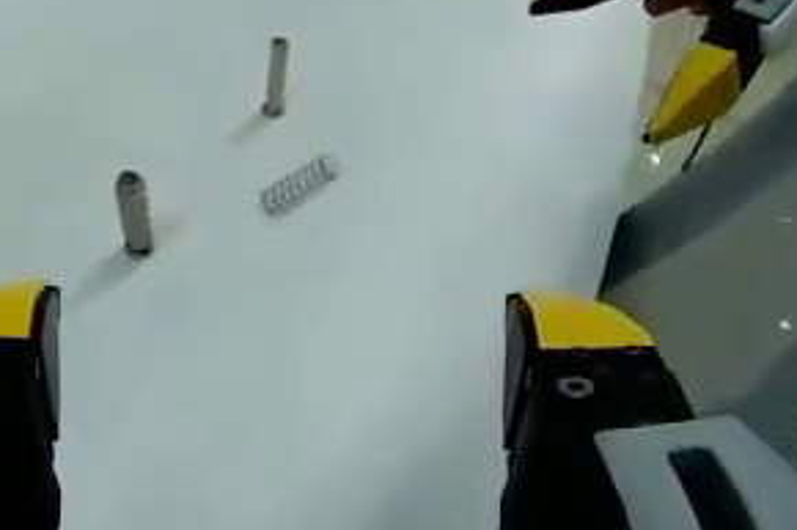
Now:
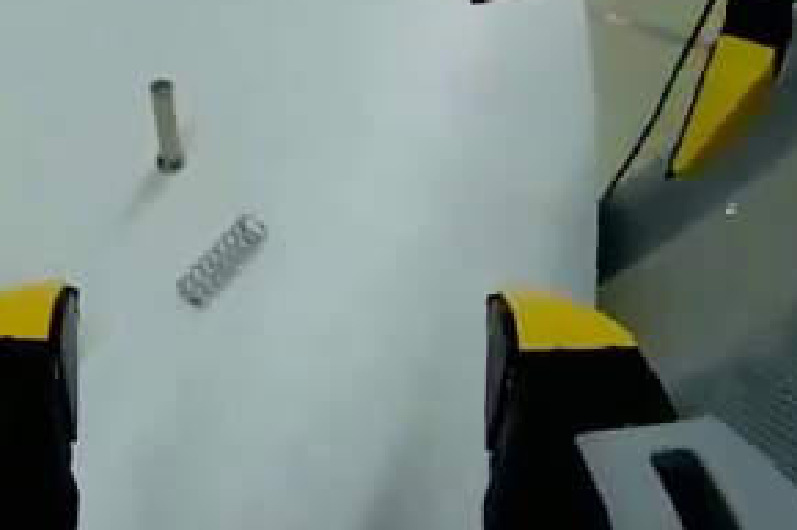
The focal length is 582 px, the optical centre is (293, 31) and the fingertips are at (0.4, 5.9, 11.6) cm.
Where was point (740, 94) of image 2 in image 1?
[702, 80]
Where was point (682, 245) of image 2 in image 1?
[686, 257]
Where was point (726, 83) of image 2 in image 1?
[690, 79]
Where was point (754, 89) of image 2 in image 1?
[712, 84]
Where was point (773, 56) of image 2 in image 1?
[735, 62]
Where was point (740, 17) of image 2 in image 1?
[716, 31]
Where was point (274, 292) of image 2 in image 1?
[339, 218]
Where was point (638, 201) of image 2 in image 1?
[650, 211]
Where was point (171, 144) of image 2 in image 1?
[277, 96]
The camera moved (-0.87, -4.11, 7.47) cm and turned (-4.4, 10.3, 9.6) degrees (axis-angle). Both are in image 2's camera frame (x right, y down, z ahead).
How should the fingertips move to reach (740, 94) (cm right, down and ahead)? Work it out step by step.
Match in image 1: (702, 80)
Lens distortion: noticeable, but triangulation still works here
With the camera's turn undone = (702, 80) rotated by (4.4, -10.3, -9.6) degrees = (561, -21)
Shift in x = 561 - 740 = -179 px
Pixels from centre = 561 - 293 = 268 px
Depth = (focal length · move right - pixels from centre · move ahead) / shift = (582 · (-0.87) - 268 · 7.47) / (-179) = (-506.34 - 2001.96) / (-179) = -2508.3 / (-179) = 14.0 cm
Right of the camera ≈ 13.8 cm
Down from the camera ≈ 2.0 cm
Offset = (right, down, depth) - fingertips = (13.8, 2.0, 14.0) - (0.4, 5.9, 11.6) = (13.4, -3.9, 2.4) cm
If I closed now, would that point be between the fingertips? no
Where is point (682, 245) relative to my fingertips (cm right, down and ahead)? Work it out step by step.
Match in image 1: (686, 257)
Lens distortion: too large to triangulate
Depth ≈ 24.9 cm
Right of the camera ≈ 21.2 cm
Down from the camera ≈ 11.7 cm
Offset = (right, down, depth) - fingertips = (21.2, 11.7, 24.9) - (0.4, 5.9, 11.6) = (20.8, 5.8, 13.3) cm
If I closed now, would that point be between the fingertips? no
